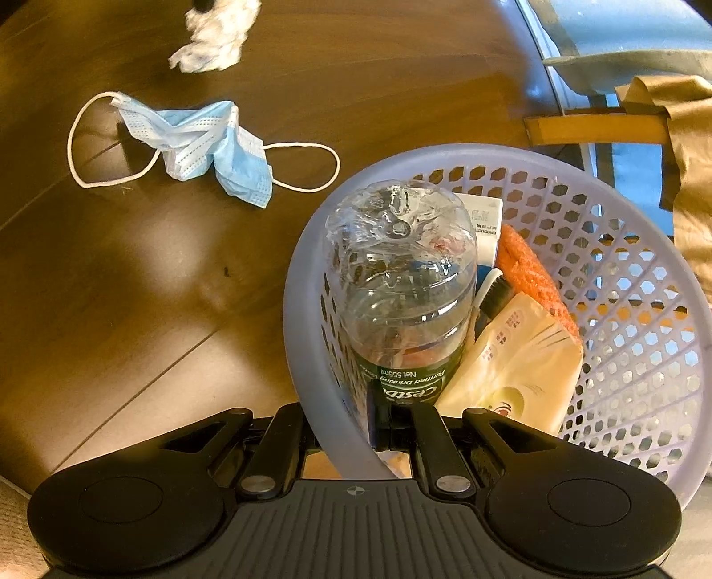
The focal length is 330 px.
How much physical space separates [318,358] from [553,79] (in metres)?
0.853

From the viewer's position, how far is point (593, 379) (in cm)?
19.2

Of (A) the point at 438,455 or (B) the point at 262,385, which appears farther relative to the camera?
(B) the point at 262,385

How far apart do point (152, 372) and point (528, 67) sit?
0.773m

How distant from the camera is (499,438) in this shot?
6.9 cm

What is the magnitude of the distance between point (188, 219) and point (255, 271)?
0.182 feet

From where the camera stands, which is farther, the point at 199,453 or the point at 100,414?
the point at 100,414

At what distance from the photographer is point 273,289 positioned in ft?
0.705

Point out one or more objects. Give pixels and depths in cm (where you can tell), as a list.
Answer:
- lilac plastic basket [623, 356]: 16.7 cm
- clear plastic bottle [401, 285]
- cream-coloured packet [521, 356]: 12.0 cm
- orange mesh [530, 276]
- white carton [485, 223]: 12.6 cm

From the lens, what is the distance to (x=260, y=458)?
6.3 centimetres

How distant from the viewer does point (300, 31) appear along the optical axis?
0.196 metres

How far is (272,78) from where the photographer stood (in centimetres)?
19.1

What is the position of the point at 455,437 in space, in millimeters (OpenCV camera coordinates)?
(27, 34, 82)

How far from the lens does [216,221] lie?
7.34 inches

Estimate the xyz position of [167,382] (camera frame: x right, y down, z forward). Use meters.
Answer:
(-0.115, 0.044, 0.174)

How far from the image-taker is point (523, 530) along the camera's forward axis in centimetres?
3.9

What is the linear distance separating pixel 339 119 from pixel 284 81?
5.5 cm

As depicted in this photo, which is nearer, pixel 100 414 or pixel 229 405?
pixel 100 414
